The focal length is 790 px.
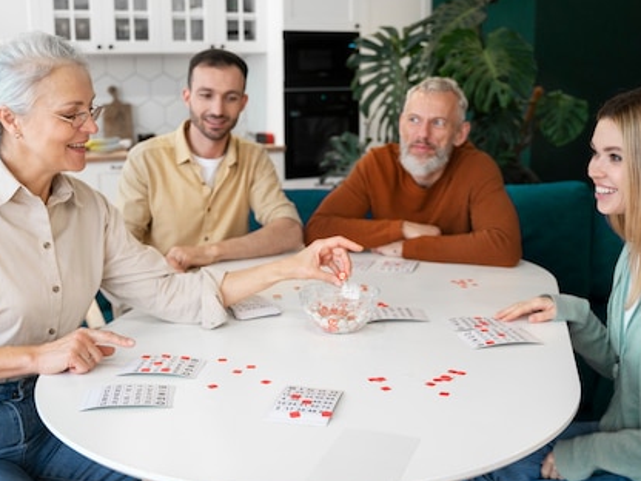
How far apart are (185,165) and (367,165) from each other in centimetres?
64

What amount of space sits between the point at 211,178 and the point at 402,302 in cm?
105

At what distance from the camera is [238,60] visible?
2.74m

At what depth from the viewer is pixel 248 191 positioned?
2.83m

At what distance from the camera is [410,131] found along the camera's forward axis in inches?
105

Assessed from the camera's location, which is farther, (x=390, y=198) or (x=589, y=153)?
(x=589, y=153)

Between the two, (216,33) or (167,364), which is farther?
(216,33)

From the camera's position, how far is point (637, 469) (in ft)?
4.71

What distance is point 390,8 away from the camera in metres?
5.80

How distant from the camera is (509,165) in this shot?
4072 millimetres

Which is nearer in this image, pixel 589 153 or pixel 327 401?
pixel 327 401

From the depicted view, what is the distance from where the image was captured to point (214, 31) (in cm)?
547

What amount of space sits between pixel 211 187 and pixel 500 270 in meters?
1.02

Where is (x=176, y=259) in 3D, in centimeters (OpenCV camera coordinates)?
(-43, 6, 232)

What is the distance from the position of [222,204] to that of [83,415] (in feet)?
5.07

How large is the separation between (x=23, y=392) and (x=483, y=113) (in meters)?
2.99

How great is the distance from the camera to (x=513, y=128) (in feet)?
13.2

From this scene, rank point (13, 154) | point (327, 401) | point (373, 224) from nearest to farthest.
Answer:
point (327, 401) → point (13, 154) → point (373, 224)

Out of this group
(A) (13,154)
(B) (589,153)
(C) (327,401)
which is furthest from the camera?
(B) (589,153)

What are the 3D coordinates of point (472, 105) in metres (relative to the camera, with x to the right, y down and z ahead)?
(0.76, -0.68, 4.04)

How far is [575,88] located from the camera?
5182mm

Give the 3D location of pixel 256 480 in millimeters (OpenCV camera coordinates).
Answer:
(-89, 333, 1088)

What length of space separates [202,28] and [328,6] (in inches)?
35.3
